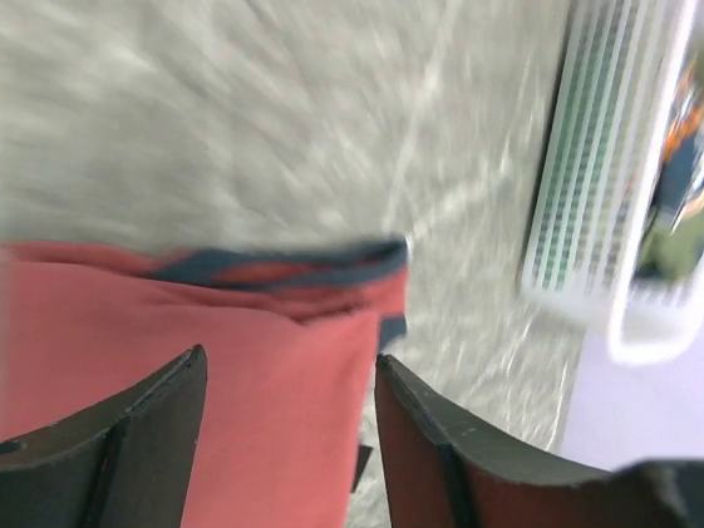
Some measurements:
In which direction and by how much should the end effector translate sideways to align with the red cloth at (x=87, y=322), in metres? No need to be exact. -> I need to move sideways to line up with the red cloth at (x=87, y=322), and the move is 0.09 metres to the left.
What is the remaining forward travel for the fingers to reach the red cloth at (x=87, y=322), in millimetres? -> Moving straight along its axis, the tool tip reaches the level of the red cloth at (x=87, y=322) after 46 millimetres.
